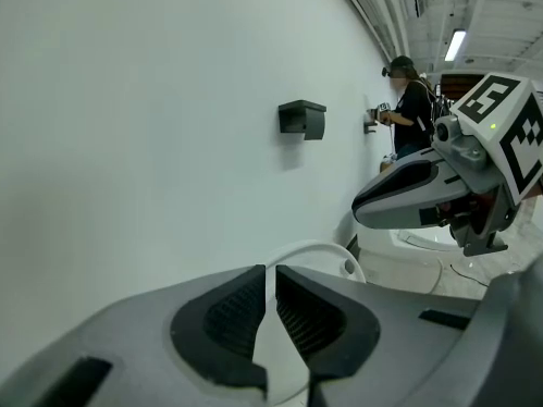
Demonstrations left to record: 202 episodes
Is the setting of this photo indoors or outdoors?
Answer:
Indoors
How much jaw opening does the item at (303, 118) require?
Answer:
0.108 metres.
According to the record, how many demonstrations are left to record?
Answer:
202 episodes
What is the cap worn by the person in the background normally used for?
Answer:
Covering the head
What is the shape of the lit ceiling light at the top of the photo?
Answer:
Rectangular
